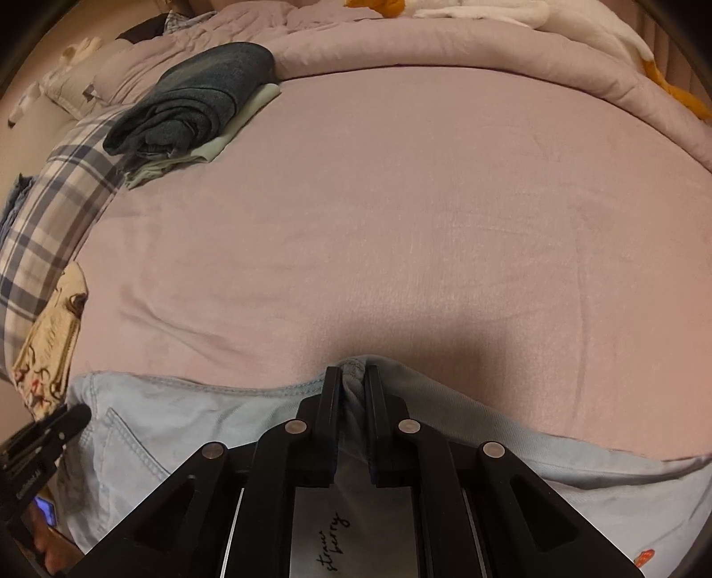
Q1. How far is the surface at (x=320, y=405) away from the surface at (x=345, y=483)?
[a] 2.7 in
[b] 0.9 in
[c] 1.5 in
[d] 0.5 in
A1. c

Q2. How far is the surface at (x=261, y=94) away from the surface at (x=525, y=101)?
[a] 25.8 in
[b] 13.6 in
A2. b

Q3. How far is the surface at (x=509, y=254) away from the surface at (x=456, y=278)?
[a] 0.9 in
[b] 1.4 in
[c] 2.3 in
A3. b

